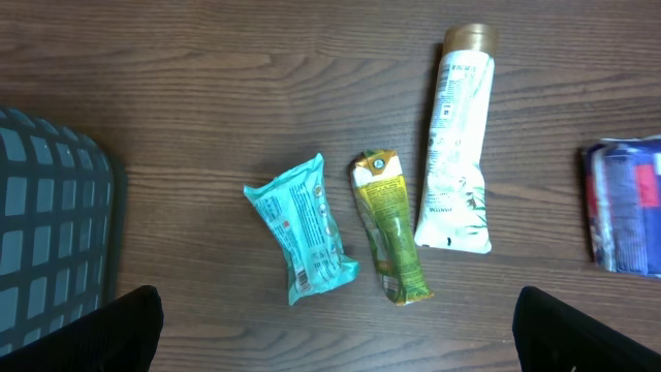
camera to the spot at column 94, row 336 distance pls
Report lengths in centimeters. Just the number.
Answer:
7.0
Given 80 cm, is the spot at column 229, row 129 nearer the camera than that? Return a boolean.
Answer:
True
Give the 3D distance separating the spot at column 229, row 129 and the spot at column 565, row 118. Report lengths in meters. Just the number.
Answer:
0.347
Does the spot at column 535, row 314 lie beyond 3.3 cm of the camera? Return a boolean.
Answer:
True
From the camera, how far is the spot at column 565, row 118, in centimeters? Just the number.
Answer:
34.1
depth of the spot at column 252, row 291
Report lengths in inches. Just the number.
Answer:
13.7
